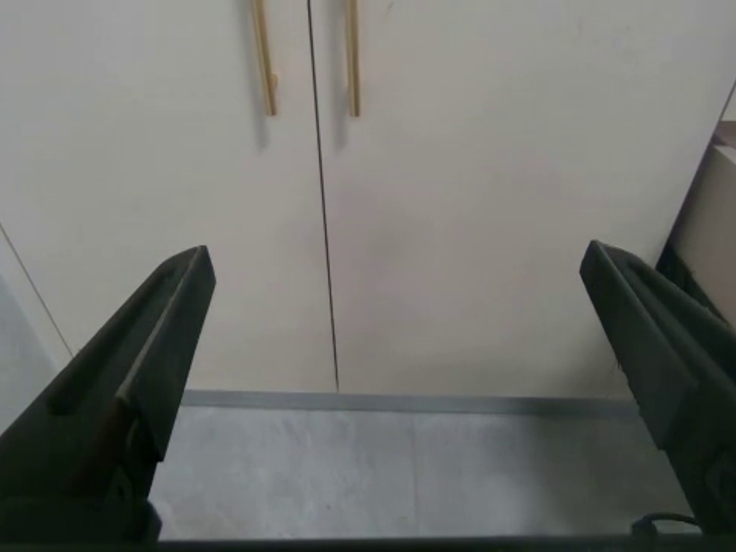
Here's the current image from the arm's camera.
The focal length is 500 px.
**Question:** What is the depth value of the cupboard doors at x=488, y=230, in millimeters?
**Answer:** around 551 mm

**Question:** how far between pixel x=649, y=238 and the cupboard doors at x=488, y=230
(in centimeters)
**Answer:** around 18.3 cm

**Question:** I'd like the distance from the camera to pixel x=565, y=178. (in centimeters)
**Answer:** around 51.1 cm

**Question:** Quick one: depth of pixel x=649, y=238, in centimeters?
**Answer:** around 55.5 cm

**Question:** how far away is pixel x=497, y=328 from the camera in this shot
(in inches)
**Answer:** around 25.3 in

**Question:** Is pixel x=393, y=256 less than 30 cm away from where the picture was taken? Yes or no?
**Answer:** no

